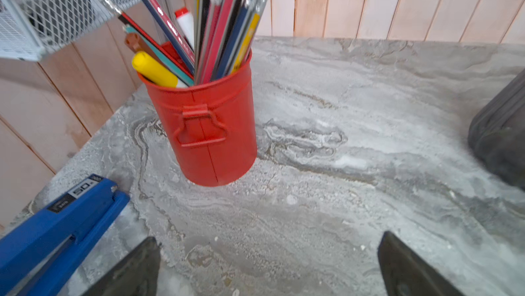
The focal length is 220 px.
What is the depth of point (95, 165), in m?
0.253
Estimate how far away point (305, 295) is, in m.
0.165
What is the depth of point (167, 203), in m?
0.218
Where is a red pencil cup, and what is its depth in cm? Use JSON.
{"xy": [207, 114], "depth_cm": 16.6}
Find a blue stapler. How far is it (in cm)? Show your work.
Location: (66, 228)
Edges: (23, 223), (64, 284)
Span in pixels = sqrt((64 - 23)^2 + (284 - 223)^2) = 73 px
Actual span: about 5.4 cm
Depth = focal length * actual span / span in pixels = 220 * 5.4 / 73 = 16.3 cm
